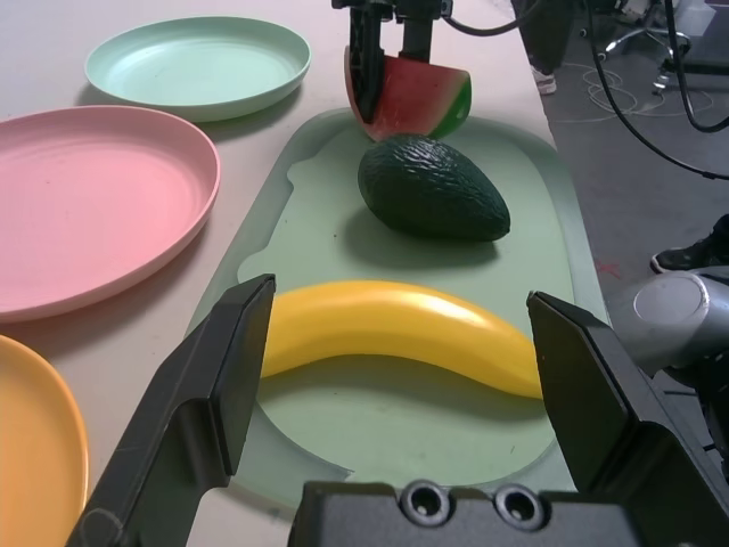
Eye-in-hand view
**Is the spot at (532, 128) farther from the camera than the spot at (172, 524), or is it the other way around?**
the spot at (532, 128)

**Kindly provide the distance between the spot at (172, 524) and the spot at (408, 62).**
322 millimeters

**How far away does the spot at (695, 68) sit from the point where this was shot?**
2284 millimeters

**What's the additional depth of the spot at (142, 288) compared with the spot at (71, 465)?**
76 millimeters

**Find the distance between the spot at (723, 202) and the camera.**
1632 millimeters

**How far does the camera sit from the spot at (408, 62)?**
323 millimeters

